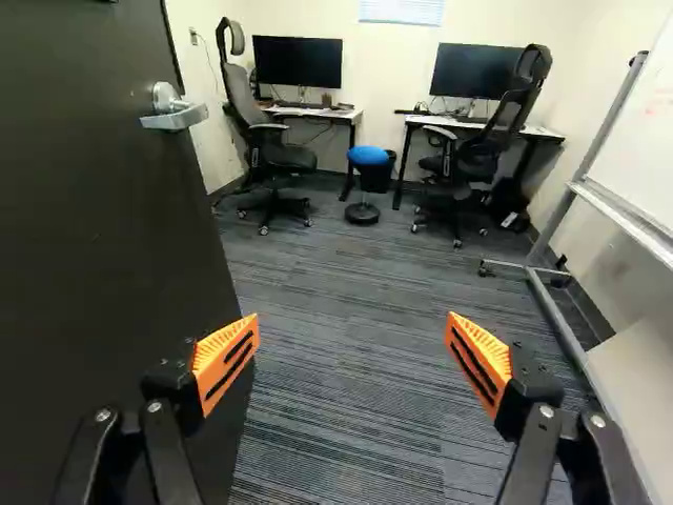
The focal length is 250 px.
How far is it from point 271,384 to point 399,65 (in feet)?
8.84

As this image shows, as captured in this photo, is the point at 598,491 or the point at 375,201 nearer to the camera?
the point at 598,491

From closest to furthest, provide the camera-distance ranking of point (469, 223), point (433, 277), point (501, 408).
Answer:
point (501, 408) < point (433, 277) < point (469, 223)

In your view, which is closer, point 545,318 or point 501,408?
point 501,408

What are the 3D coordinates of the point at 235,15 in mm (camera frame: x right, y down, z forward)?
(-952, -2142, 2119)

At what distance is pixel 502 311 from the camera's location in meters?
1.45

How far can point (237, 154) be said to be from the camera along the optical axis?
8.438 feet

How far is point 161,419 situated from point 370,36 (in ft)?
9.60

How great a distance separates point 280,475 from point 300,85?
284.9cm

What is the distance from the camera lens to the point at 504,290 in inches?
62.85

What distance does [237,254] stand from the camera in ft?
5.75

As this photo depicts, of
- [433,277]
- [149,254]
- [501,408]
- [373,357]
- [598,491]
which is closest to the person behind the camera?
[598,491]

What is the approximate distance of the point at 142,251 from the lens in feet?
1.51

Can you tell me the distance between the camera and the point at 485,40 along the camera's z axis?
6.663ft

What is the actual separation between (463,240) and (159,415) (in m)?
2.25

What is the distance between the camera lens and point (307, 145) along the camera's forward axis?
2.86 m

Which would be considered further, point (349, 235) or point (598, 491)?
point (349, 235)

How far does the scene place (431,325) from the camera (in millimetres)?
1352

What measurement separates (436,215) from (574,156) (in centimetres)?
102.7

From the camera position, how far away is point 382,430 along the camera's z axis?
94.3cm

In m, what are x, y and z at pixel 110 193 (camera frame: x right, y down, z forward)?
(-0.376, -0.113, 0.397)

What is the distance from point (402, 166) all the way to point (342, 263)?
4.557 ft

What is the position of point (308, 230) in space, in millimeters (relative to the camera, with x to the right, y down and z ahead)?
(-303, -269, 2047)
